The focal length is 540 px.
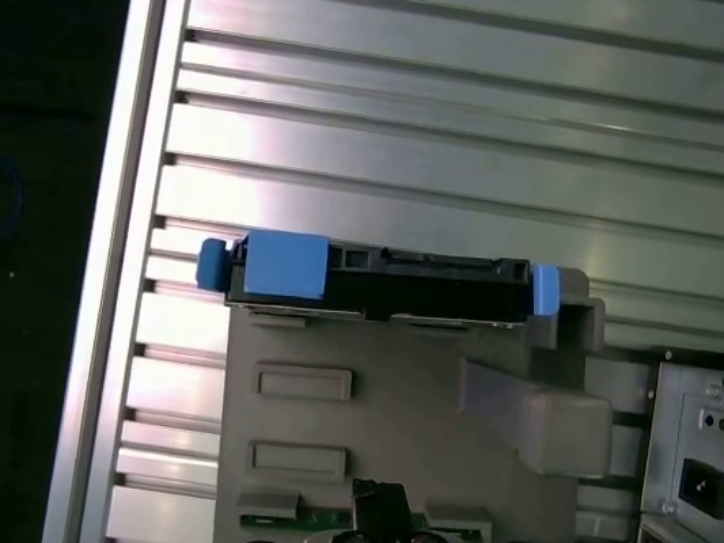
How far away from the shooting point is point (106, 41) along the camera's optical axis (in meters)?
1.162

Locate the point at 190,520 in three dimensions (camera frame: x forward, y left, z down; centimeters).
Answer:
(31.7, 10.4, 15.2)

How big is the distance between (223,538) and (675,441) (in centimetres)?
27.6

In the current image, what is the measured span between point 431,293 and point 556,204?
0.198 m

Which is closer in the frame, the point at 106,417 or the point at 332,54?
the point at 106,417

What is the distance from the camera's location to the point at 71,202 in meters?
1.148

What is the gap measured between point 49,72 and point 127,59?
3.347ft

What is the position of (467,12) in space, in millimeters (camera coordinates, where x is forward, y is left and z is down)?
(348, -67, -164)

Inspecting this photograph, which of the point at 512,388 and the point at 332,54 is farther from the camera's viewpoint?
the point at 332,54

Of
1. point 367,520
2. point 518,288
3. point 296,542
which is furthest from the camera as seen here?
point 296,542

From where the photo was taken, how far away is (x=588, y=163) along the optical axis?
1.134ft

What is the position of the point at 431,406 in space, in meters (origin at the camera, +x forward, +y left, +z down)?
(0.322, -0.042, 0.081)

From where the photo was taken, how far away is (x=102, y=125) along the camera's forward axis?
115.6cm

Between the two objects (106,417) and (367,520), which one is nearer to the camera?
(367,520)

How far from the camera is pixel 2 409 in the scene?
3.662 ft

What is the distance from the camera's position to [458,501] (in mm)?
319

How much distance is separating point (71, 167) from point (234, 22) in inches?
38.70

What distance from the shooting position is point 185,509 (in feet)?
1.040

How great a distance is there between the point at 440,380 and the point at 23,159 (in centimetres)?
118.0

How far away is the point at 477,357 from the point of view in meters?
0.326

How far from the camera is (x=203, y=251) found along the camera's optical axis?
16.5 cm

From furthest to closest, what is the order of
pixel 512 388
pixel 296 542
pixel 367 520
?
1. pixel 296 542
2. pixel 512 388
3. pixel 367 520

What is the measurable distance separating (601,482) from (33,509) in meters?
1.216
